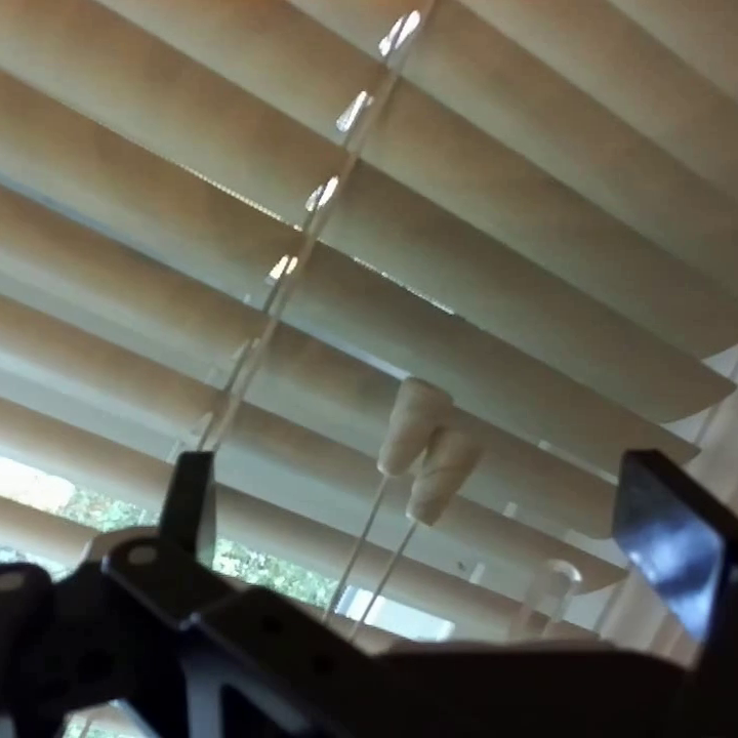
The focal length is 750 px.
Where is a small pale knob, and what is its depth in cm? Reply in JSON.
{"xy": [422, 406], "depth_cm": 19.0}
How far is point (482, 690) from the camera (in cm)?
8.7
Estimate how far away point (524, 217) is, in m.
0.181
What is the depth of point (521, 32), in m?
0.168
